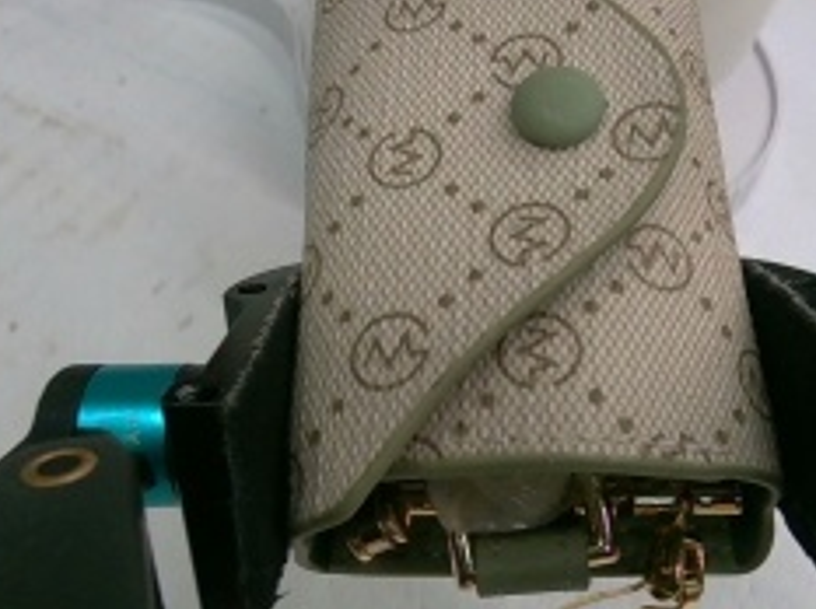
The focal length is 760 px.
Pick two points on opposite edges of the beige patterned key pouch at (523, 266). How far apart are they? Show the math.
True size ≈ 5.6 cm
Endpoints: (306, 266), (737, 266)
Size in pixels = 737 − 306 = 431 px
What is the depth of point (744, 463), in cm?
9.0
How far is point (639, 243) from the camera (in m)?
0.10
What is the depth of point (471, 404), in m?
0.09
